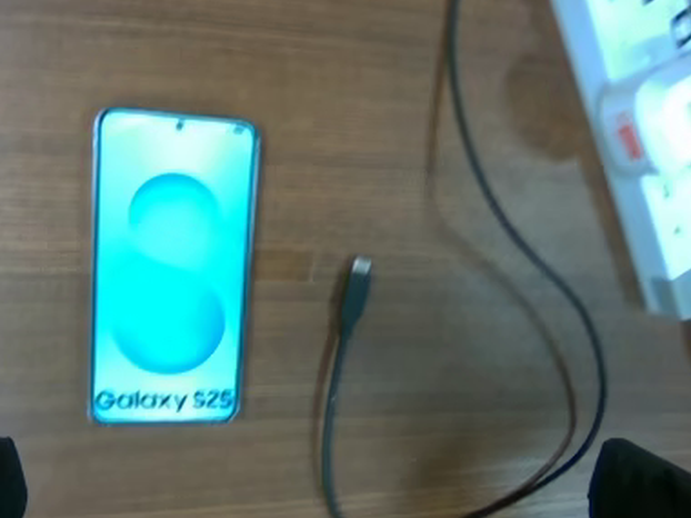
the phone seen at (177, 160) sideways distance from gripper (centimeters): left 6
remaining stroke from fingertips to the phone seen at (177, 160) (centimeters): 18
